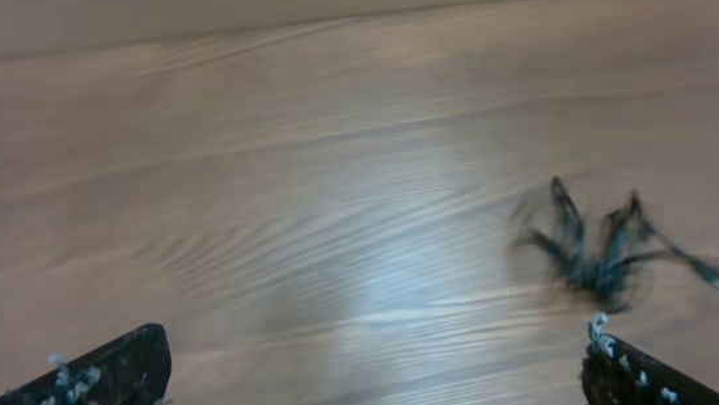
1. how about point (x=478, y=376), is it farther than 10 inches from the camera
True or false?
True.
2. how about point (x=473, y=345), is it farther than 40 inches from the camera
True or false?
False.
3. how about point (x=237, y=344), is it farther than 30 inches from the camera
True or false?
False.
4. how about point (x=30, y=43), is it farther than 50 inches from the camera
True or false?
False.
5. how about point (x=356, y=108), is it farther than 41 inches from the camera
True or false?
False.
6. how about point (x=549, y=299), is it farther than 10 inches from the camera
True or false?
True.
